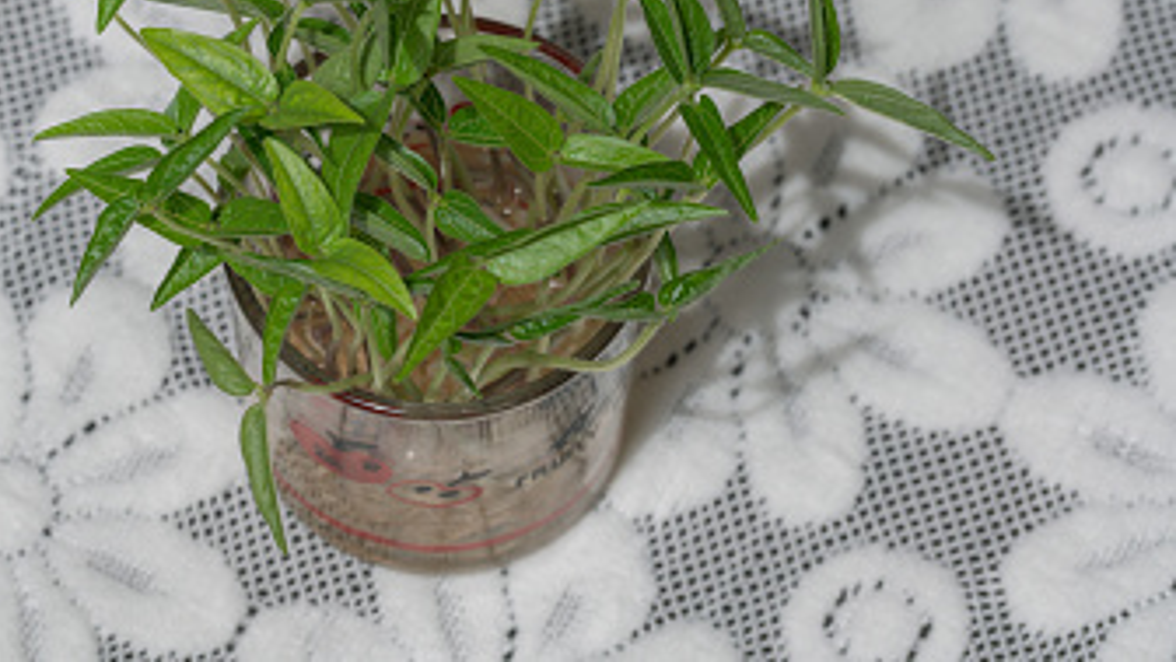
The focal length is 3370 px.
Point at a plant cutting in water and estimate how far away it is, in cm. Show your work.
Position in the image: (435, 120)
Edge pixels: (43, 134), (988, 155)
Size in the image = sqrt((988 - 43)^2 + (155 - 134)^2) = 945 px
Actual size ≈ 16.6 cm
Distance = focal length * actual size / size in the image = 3370 * 16.6 / 945 = 59.2 cm
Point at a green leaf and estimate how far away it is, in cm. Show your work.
Position in the image: (904, 113)
Edge pixels: (831, 82), (992, 155)
Size in the image = sqrt((992 - 831)^2 + (155 - 82)^2) = 177 px
Actual size ≈ 3.0 cm
Distance = focal length * actual size / size in the image = 3370 * 3.0 / 177 = 57.1 cm
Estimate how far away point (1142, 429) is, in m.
0.691
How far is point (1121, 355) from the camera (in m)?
0.697
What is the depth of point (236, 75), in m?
0.572
